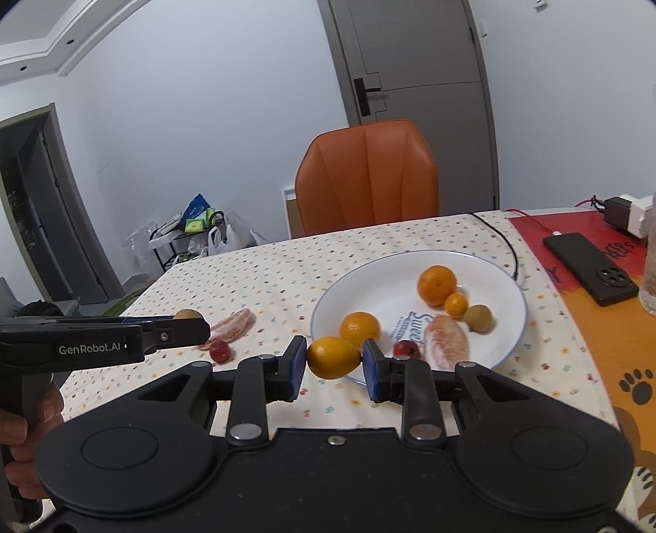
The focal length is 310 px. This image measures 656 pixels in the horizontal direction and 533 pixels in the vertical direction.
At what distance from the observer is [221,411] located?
0.256 meters

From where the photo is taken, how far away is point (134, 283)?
2507 millimetres

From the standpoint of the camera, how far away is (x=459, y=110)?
1.554m

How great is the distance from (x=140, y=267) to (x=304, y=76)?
207.4 cm

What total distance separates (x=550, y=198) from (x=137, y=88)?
2736 millimetres

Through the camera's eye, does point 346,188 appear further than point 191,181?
No

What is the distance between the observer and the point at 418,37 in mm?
1354

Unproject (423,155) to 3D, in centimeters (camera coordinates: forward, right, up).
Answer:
(85.3, 26.2, 34.7)

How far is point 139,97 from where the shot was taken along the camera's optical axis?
1684mm

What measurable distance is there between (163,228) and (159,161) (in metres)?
0.530

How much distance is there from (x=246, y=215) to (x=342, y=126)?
2.999 ft

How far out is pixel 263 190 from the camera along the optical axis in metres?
1.995

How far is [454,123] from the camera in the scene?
1602 mm

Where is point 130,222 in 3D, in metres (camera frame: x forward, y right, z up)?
(2.254, -1.844, 0.424)

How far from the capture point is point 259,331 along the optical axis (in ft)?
1.198

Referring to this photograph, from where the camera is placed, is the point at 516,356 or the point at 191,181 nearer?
the point at 516,356

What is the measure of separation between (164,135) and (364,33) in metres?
1.559

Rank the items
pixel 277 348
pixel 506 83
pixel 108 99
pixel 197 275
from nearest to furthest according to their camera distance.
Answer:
pixel 277 348 < pixel 197 275 < pixel 506 83 < pixel 108 99

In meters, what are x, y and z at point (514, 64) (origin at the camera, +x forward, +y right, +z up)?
(1.007, 0.833, 0.966)

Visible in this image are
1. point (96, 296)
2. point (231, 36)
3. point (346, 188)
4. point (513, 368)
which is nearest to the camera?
point (513, 368)

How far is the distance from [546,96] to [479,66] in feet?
2.450

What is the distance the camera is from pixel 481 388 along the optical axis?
0.237 ft

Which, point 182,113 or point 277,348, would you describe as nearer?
point 277,348
